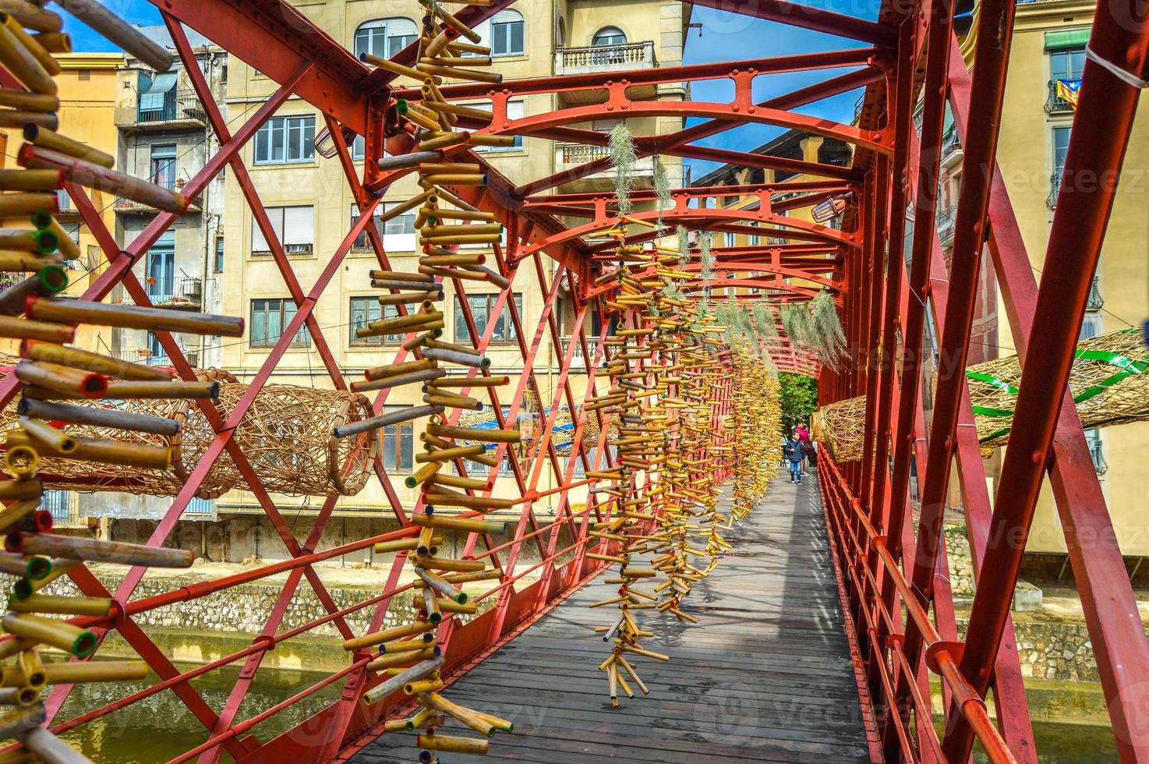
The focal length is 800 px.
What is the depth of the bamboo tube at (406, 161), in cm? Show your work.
Endpoints: (378, 166), (441, 154)
Real size ~ 17.5 cm
Size in pixels = sqrt((441 - 378)**2 + (166 - 154)**2) = 64 px
Distance from the camera = focal length * real size / size in pixels = 800 * 17.5 / 64 = 218.8 cm
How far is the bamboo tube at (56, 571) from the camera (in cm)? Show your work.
Endpoints: (12, 595), (71, 560)
Real size ~ 10.0 cm
Size in pixels = sqrt((71 - 12)**2 + (595 - 560)**2) = 69 px
Distance from the camera = focal length * real size / size in pixels = 800 * 10.0 / 69 = 115.9 cm
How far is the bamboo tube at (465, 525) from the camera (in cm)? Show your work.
Endpoints: (412, 518), (506, 528)
Real size ~ 24.6 cm
Size in pixels = sqrt((506 - 412)**2 + (528 - 518)**2) = 95 px
Distance from the camera = focal length * real size / size in pixels = 800 * 24.6 / 95 = 207.2 cm
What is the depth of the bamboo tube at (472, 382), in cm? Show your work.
Endpoints: (425, 383), (509, 381)
Real size ~ 22.2 cm
Size in pixels = sqrt((509 - 425)**2 + (383 - 381)**2) = 84 px
Distance from the camera = focal length * real size / size in pixels = 800 * 22.2 / 84 = 211.4 cm
